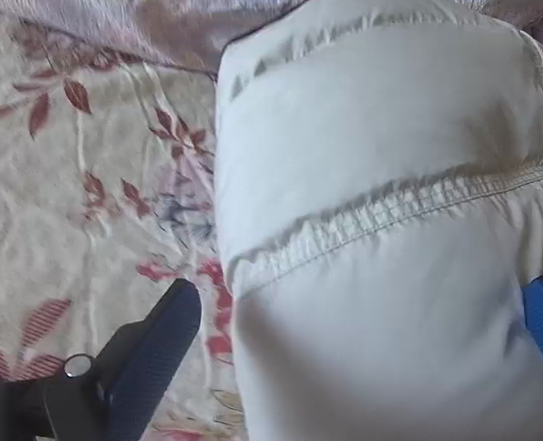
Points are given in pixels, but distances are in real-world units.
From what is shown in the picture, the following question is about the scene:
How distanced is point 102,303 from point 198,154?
0.12m

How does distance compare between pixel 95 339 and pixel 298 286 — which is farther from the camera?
pixel 95 339

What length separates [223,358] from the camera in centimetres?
19.1

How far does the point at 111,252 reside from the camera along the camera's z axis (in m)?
0.20

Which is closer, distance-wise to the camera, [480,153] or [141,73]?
[480,153]

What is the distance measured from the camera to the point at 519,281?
0.10m

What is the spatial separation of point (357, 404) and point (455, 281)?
0.142ft

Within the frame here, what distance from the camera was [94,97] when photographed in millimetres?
253

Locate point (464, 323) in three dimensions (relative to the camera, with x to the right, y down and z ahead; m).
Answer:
(0.051, 0.029, 0.094)

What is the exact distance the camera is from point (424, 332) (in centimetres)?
9.5

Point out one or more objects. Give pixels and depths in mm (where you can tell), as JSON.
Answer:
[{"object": "floral bedsheet", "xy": [16, 165]}, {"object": "folded white puffer jacket", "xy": [404, 216], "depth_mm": 110}]

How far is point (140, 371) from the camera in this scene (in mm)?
83

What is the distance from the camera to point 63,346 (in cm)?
17.1

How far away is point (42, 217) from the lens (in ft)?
0.66

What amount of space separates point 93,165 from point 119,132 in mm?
31

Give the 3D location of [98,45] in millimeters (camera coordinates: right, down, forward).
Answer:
(-149, -133, 274)

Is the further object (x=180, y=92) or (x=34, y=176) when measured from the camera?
(x=180, y=92)

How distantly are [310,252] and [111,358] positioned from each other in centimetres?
6.3
